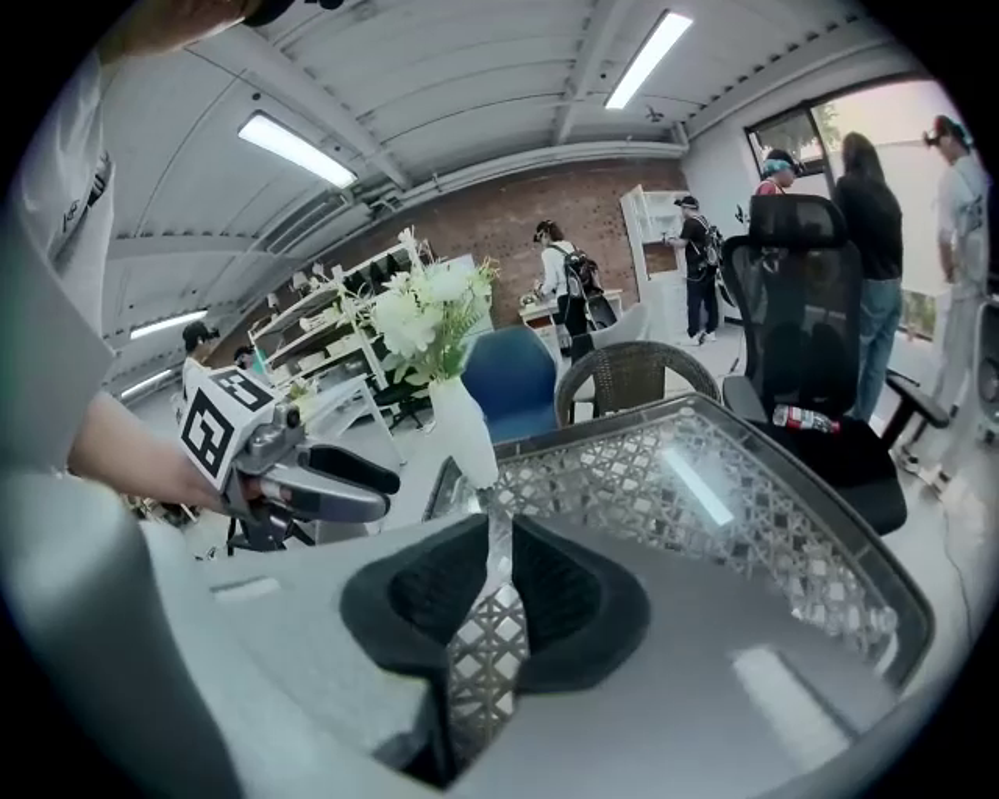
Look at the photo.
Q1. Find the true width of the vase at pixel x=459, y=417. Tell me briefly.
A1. I'd say 7.2 centimetres.

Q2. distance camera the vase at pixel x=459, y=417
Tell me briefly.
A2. Its depth is about 34.6 centimetres.

